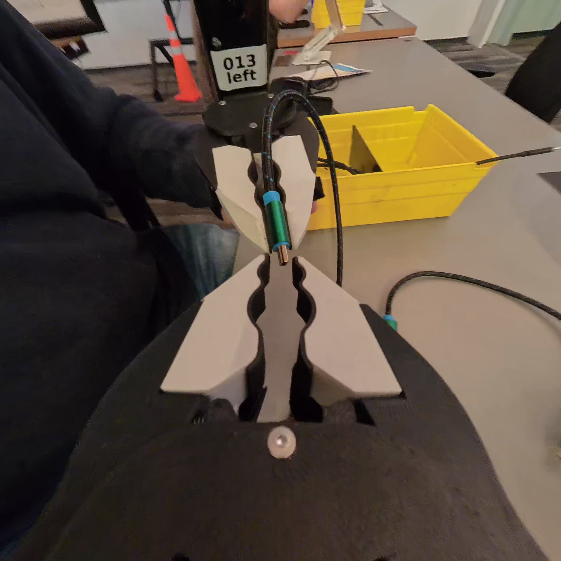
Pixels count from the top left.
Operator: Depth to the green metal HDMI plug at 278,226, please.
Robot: About 133 millimetres
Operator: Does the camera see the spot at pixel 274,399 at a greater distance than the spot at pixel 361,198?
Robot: No
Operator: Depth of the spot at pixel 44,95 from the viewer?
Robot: About 256 millimetres
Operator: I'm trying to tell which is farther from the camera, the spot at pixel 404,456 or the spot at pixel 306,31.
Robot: The spot at pixel 306,31
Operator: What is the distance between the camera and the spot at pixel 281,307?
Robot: About 322 millimetres
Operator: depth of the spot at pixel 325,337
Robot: About 80 millimetres
